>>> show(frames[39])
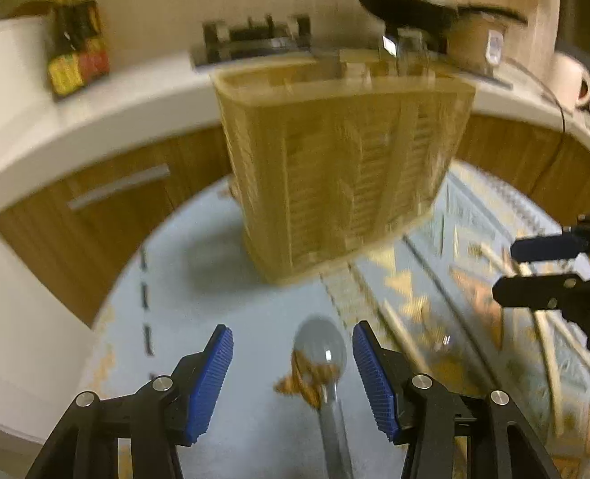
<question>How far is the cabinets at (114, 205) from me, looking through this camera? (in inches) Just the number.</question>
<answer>11.6</answer>
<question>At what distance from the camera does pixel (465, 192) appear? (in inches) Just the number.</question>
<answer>11.3</answer>
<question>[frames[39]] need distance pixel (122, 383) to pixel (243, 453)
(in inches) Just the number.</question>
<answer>4.0</answer>
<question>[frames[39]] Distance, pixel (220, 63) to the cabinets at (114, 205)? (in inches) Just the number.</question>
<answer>8.8</answer>
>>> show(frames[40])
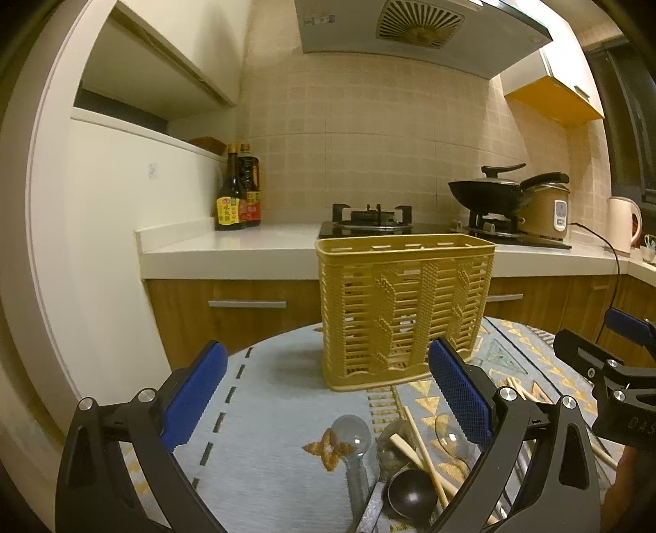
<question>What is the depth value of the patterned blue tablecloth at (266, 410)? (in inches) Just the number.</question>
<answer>8.3</answer>
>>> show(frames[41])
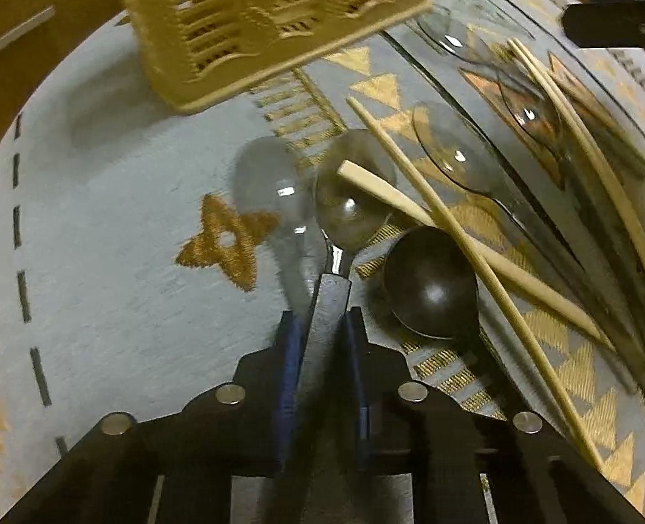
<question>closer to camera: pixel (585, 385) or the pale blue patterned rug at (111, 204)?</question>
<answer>pixel (585, 385)</answer>
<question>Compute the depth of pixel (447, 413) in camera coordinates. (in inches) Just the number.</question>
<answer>2.9</answer>
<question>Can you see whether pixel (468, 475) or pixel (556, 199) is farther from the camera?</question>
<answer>pixel (556, 199)</answer>
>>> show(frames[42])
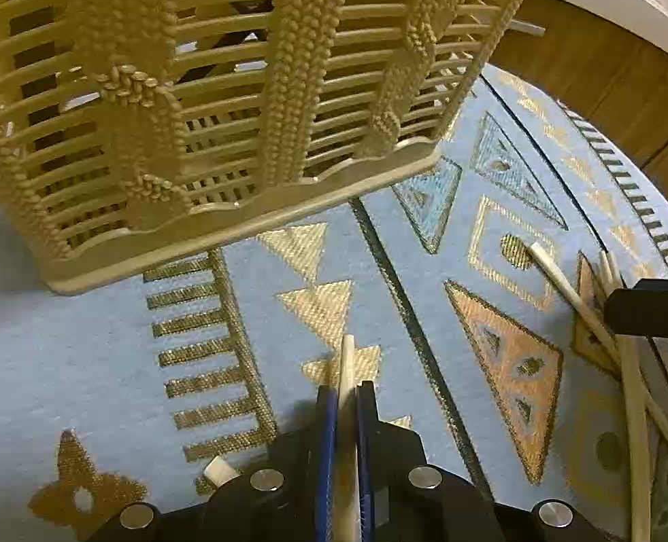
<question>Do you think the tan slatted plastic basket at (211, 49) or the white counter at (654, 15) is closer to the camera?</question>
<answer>tan slatted plastic basket</answer>
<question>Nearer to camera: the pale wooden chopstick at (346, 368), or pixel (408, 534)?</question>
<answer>pixel (408, 534)</answer>
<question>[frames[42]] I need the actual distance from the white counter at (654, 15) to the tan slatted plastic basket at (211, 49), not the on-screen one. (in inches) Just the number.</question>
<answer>20.9</answer>
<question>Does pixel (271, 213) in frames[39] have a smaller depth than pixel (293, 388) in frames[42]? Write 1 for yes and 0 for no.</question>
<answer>0</answer>
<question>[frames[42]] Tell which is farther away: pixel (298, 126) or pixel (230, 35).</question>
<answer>pixel (298, 126)</answer>
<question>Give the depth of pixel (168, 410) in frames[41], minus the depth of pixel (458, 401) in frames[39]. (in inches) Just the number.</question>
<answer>2.2</answer>
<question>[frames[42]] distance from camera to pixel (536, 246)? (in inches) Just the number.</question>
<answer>7.0</answer>
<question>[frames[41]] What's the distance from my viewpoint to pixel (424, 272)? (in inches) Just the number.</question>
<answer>4.9</answer>
